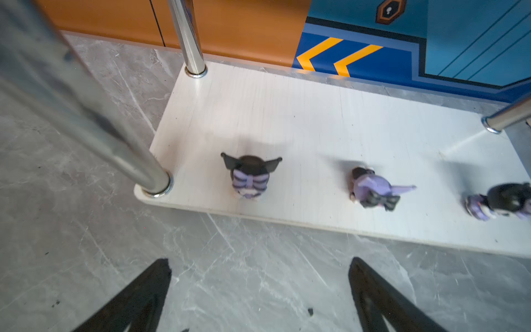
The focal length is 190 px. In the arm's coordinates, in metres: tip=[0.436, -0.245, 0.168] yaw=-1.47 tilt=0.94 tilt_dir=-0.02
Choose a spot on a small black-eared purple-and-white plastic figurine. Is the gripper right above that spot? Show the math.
Small black-eared purple-and-white plastic figurine: at (373, 190)
Spot straight below the gripper: (238, 265)
Gap right in the picture ≈ 0.118 m
Gap up in the picture ≈ 0.058 m
Picture right, in the arm's axes = (cos(yaw), sin(yaw)) = (cos(-1.47), sin(-1.47)) = (0.101, -0.995)
Picture up, in the arm's axes = (-sin(yaw), cos(yaw)) = (0.995, 0.101)
Move = gap right × picture right + gap up × picture up = 0.118 × (0.101, -0.995) + 0.058 × (0.995, 0.101) = (0.070, -0.112) m
Target = tip + move = (0.436, -0.245) + (0.070, -0.112) = (0.506, -0.357) m
Length of the move = √(0.070² + (-0.112)²) = 0.132 m
Lined up (within 0.02 m)? 0.132 ≥ 0.02, so no
